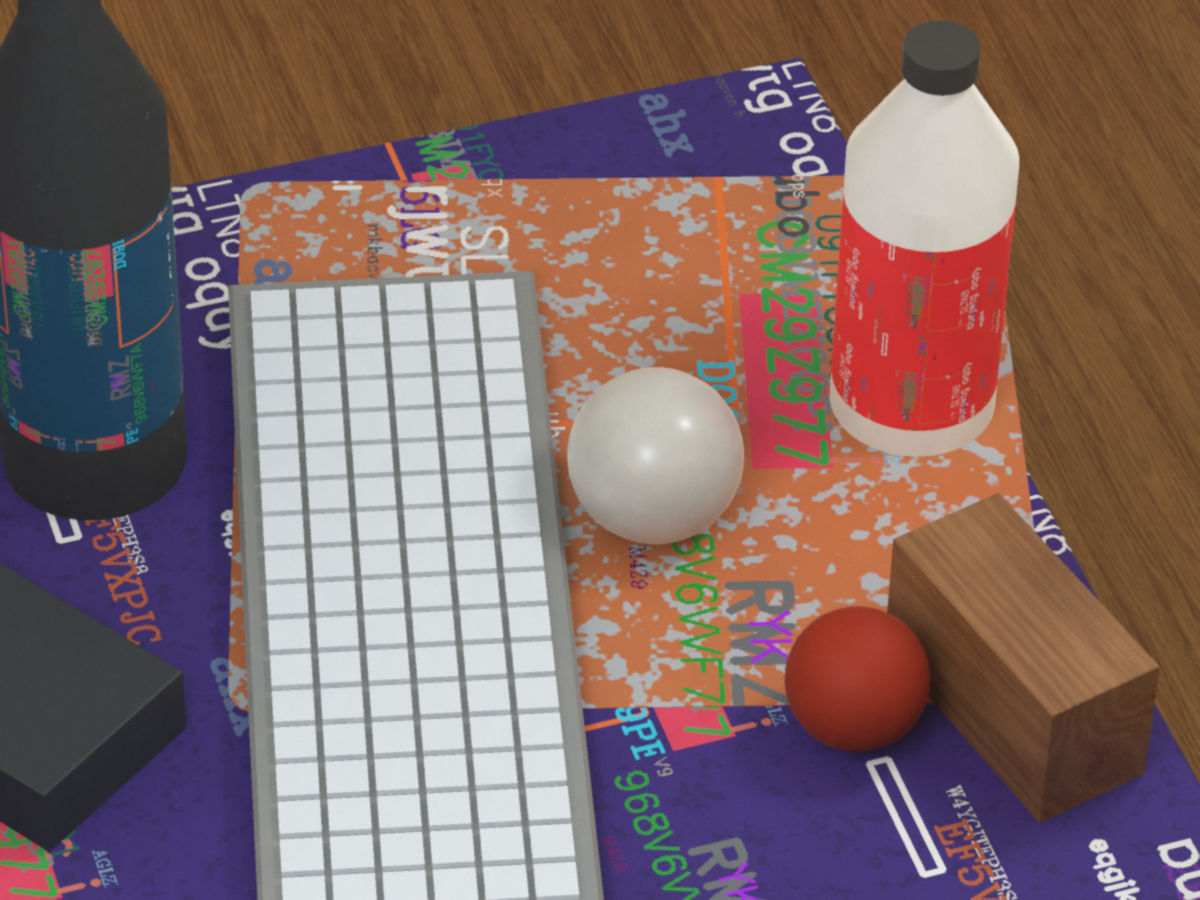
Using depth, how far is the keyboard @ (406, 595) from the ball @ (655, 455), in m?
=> 0.11
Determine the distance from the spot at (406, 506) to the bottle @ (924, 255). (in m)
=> 0.23
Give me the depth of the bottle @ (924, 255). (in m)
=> 1.99
